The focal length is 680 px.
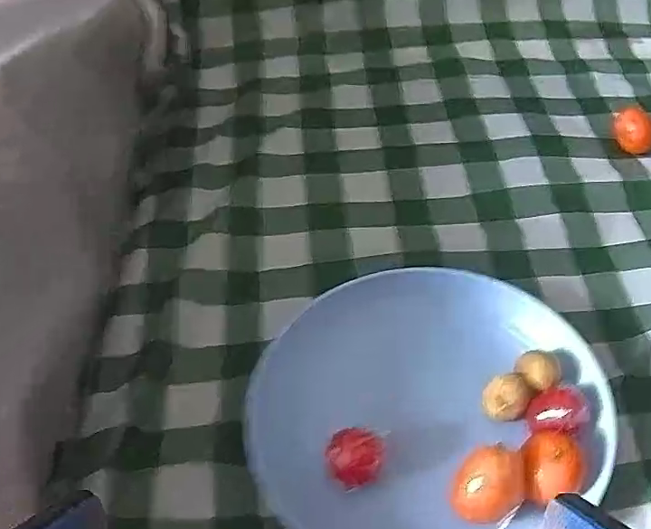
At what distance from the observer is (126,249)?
1.502 feet

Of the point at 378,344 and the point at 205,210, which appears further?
the point at 205,210

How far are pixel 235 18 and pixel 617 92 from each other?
14.08 inches

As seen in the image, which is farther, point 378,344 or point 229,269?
point 229,269

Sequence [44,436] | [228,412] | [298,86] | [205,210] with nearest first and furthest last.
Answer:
[44,436] < [228,412] < [205,210] < [298,86]

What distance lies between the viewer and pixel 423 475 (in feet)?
1.09

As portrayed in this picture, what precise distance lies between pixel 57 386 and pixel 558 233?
0.34m

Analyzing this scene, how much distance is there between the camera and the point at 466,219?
463mm

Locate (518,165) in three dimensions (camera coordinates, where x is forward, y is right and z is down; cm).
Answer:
(49.2, 14.5, -7.7)

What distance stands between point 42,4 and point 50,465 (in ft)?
1.01

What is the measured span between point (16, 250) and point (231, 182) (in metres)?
0.21

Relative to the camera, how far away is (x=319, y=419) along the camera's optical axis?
0.35 m

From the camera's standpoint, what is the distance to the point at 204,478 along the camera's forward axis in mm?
338

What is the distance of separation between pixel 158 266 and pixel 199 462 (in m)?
0.15

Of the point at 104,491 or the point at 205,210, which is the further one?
the point at 205,210

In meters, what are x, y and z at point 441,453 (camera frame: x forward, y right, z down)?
(0.341, 0.061, 0.099)

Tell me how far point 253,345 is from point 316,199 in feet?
0.43

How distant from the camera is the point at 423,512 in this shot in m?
0.32

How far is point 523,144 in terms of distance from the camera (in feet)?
1.66

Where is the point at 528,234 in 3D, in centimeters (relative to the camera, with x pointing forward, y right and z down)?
(45.2, 14.0, -2.2)

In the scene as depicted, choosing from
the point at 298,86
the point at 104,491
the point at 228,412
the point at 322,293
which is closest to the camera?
the point at 104,491

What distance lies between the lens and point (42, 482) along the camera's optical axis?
0.983 feet

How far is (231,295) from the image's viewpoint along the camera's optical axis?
0.43m
